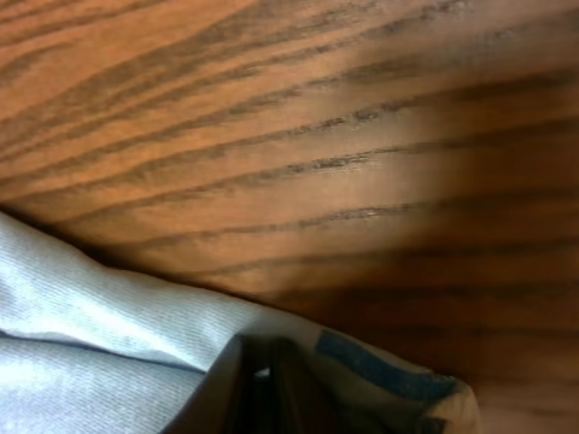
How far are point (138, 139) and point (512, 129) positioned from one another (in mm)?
84

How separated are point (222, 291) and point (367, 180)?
0.047 meters

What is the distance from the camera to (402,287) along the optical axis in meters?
0.088

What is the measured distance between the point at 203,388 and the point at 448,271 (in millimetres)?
55

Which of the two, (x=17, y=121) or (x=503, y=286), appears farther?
(x=17, y=121)

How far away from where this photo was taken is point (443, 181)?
0.266 ft

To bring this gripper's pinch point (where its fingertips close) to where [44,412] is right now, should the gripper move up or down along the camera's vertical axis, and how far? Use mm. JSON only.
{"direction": "down", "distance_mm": 23}

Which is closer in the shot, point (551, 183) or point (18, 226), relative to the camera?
point (551, 183)

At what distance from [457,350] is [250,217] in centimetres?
5.5

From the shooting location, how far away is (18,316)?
0.106 meters

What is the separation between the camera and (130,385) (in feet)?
0.334

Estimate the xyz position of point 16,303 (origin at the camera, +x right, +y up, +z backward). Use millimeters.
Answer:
(-78, -25, -106)

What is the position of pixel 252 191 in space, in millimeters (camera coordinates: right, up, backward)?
(-9, 6, -93)

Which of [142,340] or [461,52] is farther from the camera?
[142,340]

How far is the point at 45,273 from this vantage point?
104mm

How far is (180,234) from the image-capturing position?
0.336 feet

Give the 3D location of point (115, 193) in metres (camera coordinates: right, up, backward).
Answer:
(-0.049, 0.007, -0.106)

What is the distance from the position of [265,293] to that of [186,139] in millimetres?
43

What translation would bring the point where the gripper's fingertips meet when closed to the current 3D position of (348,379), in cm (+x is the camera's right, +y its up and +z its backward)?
(2.1, -0.3, 0.4)

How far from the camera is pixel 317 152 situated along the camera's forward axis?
0.087m

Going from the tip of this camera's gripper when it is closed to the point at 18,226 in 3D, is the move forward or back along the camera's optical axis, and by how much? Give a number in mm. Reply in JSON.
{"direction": "forward", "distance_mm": 19}

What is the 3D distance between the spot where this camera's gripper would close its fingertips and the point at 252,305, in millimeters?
13

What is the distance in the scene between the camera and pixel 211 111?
9.2 centimetres

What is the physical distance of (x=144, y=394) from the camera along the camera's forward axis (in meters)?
0.101

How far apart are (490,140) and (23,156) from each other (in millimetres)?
124
